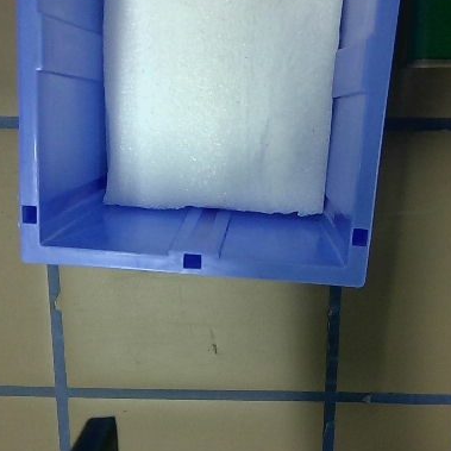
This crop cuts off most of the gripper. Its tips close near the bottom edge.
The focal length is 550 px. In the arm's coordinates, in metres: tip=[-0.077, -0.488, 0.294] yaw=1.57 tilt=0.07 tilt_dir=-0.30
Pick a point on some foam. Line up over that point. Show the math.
Foam: pixel (220, 32)
Going straight down, the gripper lands at: (267, 281)
Error right in the image ≈ -0.028 m
Error up in the image ≈ 0.153 m
Image right, in the arm's axes = (cos(yaw), sin(yaw)) = (cos(1.57), sin(1.57)) = (0.001, 1.000)
Image up, in the arm's axes = (-sin(yaw), cos(yaw)) = (-1.000, 0.001)
Move = error right × image right + error up × image up = -0.028 × (0.001, 1.000) + 0.153 × (-1.000, 0.001) = (-0.153, -0.028) m
Target = tip + move = (-0.077, -0.488) + (-0.153, -0.028) = (-0.230, -0.516) m
Distance to move = √((-0.153)² + (-0.028)²) = 0.156 m
Already lined up (within 0.02 m)? 0.156 ≥ 0.02, so no
